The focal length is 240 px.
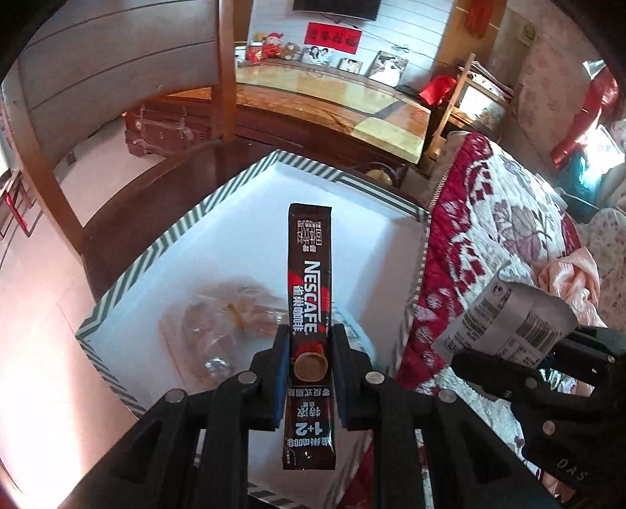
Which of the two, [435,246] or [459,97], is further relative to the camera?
[459,97]

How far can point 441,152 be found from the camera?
1.862 feet

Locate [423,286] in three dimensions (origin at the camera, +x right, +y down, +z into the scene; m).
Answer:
(0.143, 0.020, 0.279)

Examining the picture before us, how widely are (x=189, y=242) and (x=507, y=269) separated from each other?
0.842 feet

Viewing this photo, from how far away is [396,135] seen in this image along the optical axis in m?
0.495

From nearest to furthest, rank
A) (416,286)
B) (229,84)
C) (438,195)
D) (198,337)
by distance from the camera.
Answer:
(198,337)
(416,286)
(229,84)
(438,195)

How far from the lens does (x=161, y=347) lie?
16.3 centimetres

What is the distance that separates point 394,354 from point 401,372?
0.061 m

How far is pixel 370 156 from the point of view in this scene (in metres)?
0.530

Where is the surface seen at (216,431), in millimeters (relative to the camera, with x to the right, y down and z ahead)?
(-26, 45, 52)

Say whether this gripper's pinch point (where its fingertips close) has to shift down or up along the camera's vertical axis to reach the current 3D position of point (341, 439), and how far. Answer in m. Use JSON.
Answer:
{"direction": "down", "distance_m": 0.089}

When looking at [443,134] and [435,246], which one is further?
[443,134]

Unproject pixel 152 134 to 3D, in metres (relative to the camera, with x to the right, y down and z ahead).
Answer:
(-0.740, -0.638, 0.816)

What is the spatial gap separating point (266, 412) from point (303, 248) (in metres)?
0.086

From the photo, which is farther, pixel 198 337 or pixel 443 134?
pixel 443 134

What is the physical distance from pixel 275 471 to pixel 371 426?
0.115 meters

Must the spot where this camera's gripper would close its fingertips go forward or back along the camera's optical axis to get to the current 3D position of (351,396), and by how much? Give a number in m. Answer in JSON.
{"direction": "back", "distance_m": 0.056}

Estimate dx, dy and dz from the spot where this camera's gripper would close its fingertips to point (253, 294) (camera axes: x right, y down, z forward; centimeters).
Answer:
(-4.1, -1.7, 4.3)

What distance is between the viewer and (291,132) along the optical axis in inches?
22.66

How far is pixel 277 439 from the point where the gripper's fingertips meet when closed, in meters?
0.090

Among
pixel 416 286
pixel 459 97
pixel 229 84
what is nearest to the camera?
pixel 416 286

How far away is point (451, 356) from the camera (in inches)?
4.50

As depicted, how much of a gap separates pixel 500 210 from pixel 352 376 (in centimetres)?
52.6

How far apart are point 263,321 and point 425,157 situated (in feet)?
4.722

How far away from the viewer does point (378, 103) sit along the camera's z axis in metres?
0.696

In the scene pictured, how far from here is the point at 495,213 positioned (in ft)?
1.286

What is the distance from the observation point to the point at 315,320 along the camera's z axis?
0.116 m
